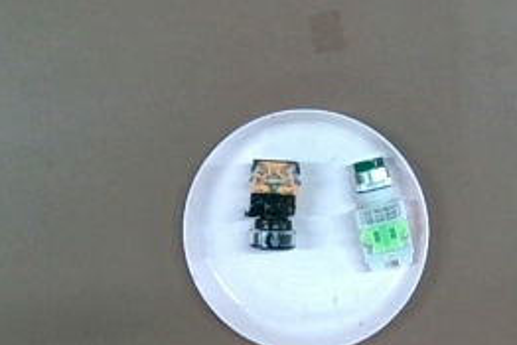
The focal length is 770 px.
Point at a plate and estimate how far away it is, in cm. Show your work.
Location: (310, 298)
Edges: (184, 231), (429, 231)
Apparent size = 429 - 184 = 245 px
Actual size ≈ 18.5 cm
Depth = focal length × actual size / apparent size = 770 × 18.5 / 245 = 58.1 cm
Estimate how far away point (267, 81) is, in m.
0.580
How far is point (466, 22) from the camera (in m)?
0.574
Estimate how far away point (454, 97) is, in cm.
57.9
